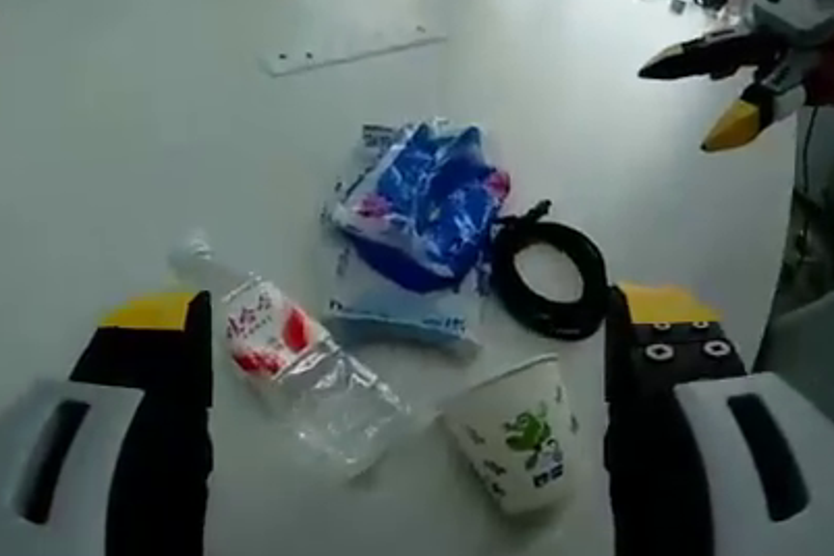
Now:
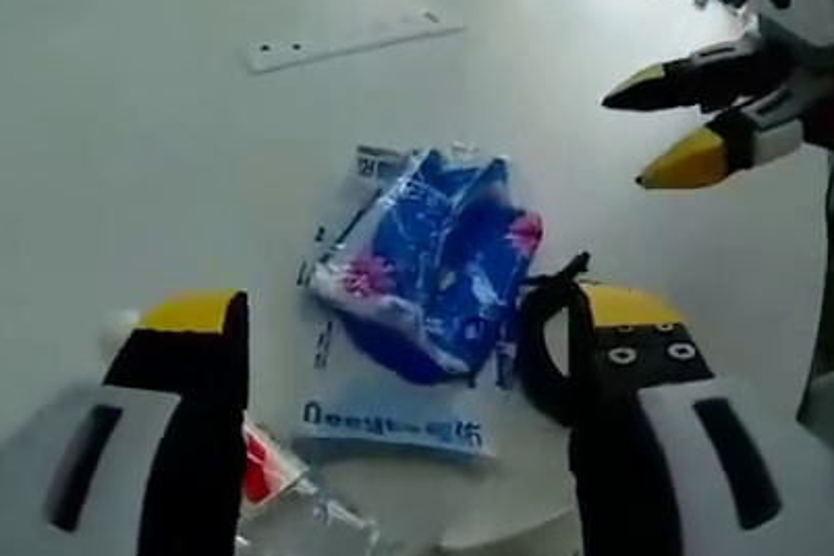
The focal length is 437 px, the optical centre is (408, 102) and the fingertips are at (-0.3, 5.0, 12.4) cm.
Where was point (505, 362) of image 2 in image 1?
[483, 276]
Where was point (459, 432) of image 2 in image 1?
[448, 325]
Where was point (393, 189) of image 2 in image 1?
[391, 153]
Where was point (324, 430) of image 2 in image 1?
[345, 314]
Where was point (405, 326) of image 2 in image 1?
[404, 242]
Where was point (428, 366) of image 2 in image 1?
[422, 273]
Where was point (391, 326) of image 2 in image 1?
[394, 246]
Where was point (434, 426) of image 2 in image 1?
[428, 321]
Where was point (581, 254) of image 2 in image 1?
[543, 201]
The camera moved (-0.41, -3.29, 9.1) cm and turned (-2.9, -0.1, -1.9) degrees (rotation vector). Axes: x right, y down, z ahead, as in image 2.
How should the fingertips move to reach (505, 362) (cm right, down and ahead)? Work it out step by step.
In image 1: (483, 276)
Lens distortion: too large to triangulate
Depth ≈ 21.0 cm
Right of the camera ≈ 5.5 cm
Down from the camera ≈ 14.6 cm
Offset = (right, down, depth) − fingertips = (5.5, 14.6, 21.0) − (-0.3, 5.0, 12.4) = (5.8, 9.6, 8.6) cm
Between the fingers? no
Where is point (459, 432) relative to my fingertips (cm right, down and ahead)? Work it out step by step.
In image 1: (448, 325)
Lens distortion: too large to triangulate
Depth ≈ 17.2 cm
Right of the camera ≈ 2.6 cm
Down from the camera ≈ 16.6 cm
Offset = (right, down, depth) − fingertips = (2.6, 16.6, 17.2) − (-0.3, 5.0, 12.4) = (2.9, 11.6, 4.8) cm
Between the fingers? no
